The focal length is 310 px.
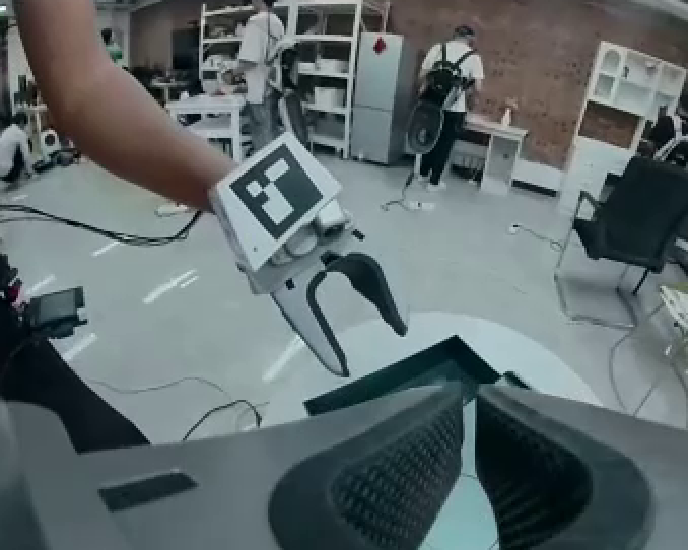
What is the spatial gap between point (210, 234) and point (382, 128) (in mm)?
2638

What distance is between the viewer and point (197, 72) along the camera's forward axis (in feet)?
18.634

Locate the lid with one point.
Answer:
(457, 522)

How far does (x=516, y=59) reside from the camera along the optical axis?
300.6cm

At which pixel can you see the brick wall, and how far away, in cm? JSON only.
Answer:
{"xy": [514, 43], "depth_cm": 291.6}

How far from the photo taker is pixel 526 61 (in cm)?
294.0

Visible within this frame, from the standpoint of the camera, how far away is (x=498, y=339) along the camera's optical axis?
490mm

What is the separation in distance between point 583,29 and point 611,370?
4142 mm

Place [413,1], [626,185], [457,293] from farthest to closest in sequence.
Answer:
[413,1] > [457,293] > [626,185]

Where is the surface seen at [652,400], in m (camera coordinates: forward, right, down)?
(1.002, 1.472, 0.743)

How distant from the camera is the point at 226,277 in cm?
220.9

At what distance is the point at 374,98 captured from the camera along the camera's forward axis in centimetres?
382.1

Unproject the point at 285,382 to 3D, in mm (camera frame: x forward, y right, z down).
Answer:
(1497, -287, 497)

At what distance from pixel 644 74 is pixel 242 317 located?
479.6 cm

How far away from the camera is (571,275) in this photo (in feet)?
6.426

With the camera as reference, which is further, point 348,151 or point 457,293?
point 348,151

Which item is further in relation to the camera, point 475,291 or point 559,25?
point 559,25

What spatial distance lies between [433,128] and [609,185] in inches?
91.79

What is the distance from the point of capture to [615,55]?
207.5 cm
